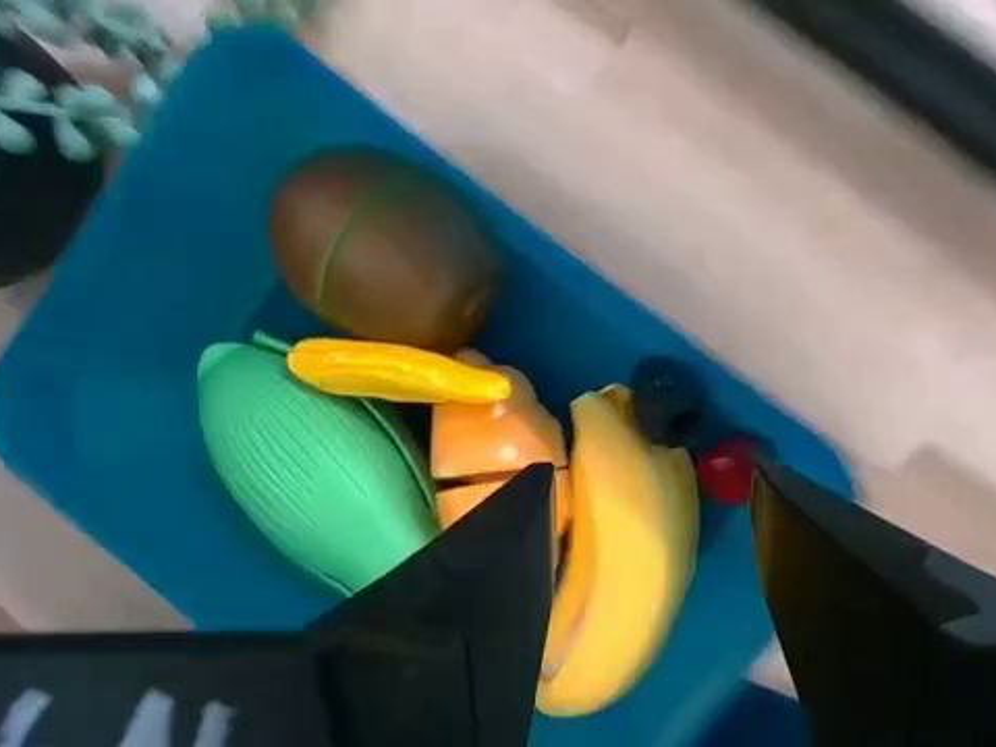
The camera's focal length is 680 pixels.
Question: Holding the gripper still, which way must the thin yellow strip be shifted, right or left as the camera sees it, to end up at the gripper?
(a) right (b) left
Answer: a

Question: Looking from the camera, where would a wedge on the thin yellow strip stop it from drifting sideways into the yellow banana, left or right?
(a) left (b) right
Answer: b

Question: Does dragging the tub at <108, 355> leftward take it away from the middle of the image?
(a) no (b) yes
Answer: b

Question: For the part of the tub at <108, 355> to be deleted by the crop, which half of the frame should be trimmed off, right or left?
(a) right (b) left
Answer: b

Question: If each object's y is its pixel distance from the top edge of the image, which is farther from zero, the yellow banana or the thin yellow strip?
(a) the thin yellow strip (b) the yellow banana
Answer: b

